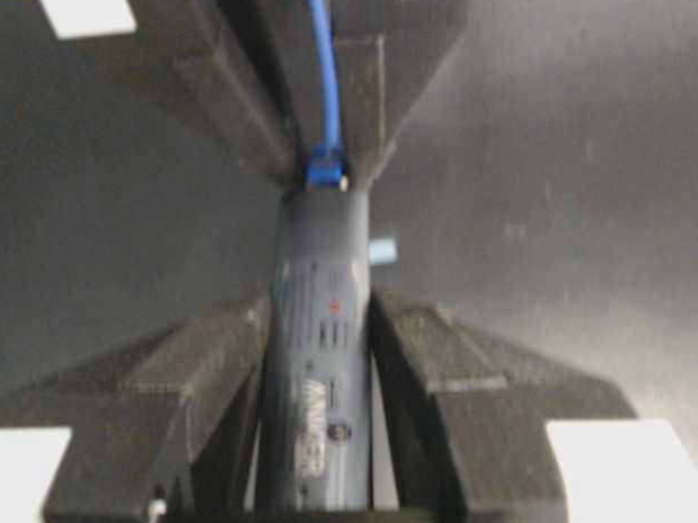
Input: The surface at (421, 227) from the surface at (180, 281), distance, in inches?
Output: 3.4 inches
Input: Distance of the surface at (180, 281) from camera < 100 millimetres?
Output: nope
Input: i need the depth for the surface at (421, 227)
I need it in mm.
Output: 255 millimetres
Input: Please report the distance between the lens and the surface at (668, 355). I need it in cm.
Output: 25.3 centimetres
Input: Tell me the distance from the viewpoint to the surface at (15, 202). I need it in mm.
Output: 262 millimetres
